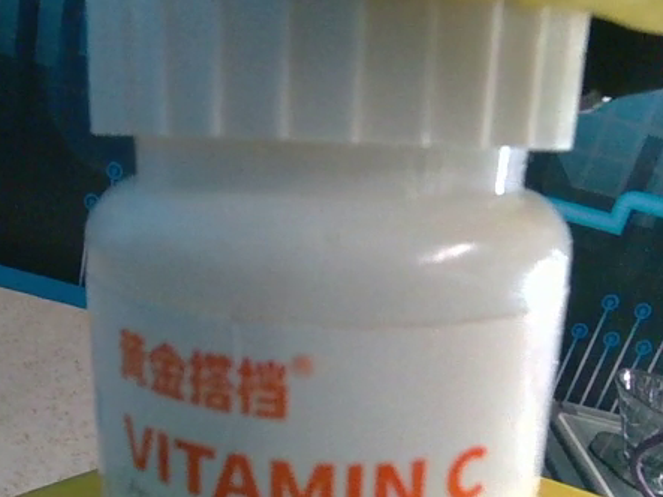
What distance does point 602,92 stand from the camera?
10.6 cm

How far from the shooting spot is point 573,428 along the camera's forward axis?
60.2 centimetres

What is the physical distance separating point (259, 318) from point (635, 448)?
1.889 feet

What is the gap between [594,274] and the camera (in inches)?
24.34

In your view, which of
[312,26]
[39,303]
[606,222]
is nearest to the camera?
[312,26]

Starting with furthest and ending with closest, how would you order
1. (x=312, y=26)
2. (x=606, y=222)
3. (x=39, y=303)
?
(x=606, y=222), (x=39, y=303), (x=312, y=26)

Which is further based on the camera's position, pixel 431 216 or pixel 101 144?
pixel 101 144

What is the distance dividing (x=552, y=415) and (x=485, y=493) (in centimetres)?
63.2

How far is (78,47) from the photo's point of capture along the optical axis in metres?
0.562

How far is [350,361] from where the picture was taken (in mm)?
40

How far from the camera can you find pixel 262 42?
1.54 inches

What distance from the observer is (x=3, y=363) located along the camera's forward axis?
44.8 cm

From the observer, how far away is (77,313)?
21.89 inches

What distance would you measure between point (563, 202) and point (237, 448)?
609 millimetres

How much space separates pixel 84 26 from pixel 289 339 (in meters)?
0.609

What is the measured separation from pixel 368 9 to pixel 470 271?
19 mm

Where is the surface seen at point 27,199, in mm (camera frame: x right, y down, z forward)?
(-324, -52, 606)

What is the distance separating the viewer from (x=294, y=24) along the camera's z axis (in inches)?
1.52

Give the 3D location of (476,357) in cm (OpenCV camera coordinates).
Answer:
(1.1, 0.8, 4.3)

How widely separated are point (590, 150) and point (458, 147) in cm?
59.9

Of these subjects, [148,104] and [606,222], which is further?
[606,222]

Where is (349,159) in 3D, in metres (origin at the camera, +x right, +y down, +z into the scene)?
(0.001, -0.006, 0.041)

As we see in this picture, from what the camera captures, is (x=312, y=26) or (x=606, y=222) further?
(x=606, y=222)
